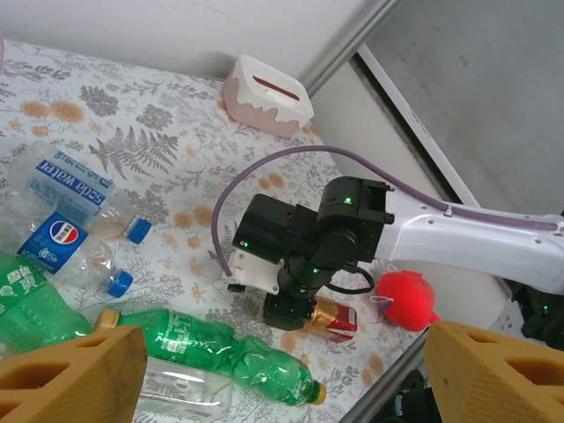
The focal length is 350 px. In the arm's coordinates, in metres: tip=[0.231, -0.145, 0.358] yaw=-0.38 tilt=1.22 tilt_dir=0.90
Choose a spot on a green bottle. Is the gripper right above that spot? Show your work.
Green bottle: at (179, 338)
Going straight down, the gripper lands: below the picture
Gap right in the picture ≈ 0.078 m
Gap up in the picture ≈ 0.096 m
Picture right, in the arm's axes = (cos(yaw), sin(yaw)) = (cos(-0.38), sin(-0.38)) = (0.929, -0.371)
Picture up, in the arm's axes = (-sin(yaw), cos(yaw)) = (0.371, 0.929)
Move = gap right × picture right + gap up × picture up = 0.078 × (0.929, -0.371) + 0.096 × (0.371, 0.929) = (0.108, 0.060) m
New position = tip + move = (0.231, -0.145) + (0.108, 0.060) = (0.339, -0.085) m
Length of the move = √(0.108² + 0.060²) = 0.124 m
Lined up (within 0.02 m)? 0.124 ≥ 0.02, so no
